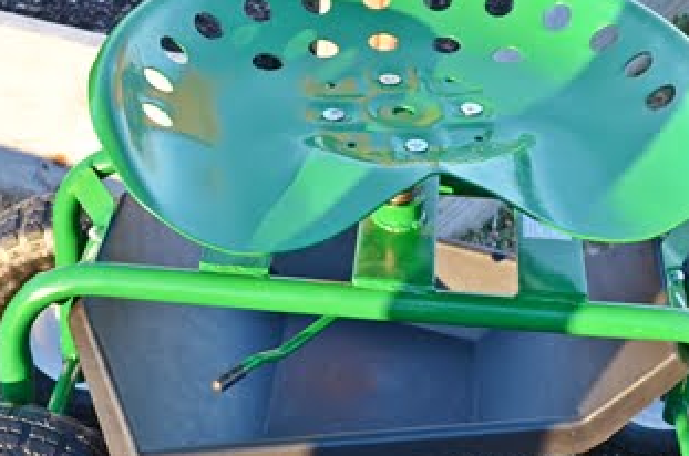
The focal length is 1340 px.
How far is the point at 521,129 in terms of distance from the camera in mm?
1620

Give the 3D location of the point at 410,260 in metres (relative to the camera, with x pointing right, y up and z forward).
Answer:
(0.07, -0.04, 1.50)

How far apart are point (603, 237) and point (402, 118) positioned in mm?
342

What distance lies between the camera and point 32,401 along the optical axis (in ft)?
5.22

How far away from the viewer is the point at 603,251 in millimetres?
1736

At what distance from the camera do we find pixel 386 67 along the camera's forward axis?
172 centimetres

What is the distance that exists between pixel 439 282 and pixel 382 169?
410 millimetres

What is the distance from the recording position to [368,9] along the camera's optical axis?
1736 mm

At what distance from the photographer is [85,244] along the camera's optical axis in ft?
5.99

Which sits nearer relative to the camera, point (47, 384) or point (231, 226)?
point (231, 226)

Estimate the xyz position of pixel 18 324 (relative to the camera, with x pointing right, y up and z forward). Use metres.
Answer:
(-0.36, -0.11, 1.50)

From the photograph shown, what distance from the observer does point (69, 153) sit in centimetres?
240

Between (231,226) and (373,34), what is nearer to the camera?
(231,226)

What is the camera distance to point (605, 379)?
1.53 m

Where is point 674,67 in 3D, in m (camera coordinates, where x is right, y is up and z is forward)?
(0.40, 0.19, 1.63)

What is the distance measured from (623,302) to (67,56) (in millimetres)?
1126

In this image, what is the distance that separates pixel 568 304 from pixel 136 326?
0.53m

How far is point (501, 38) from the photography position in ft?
5.69

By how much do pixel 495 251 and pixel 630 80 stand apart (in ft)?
1.15

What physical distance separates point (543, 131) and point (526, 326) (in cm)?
29
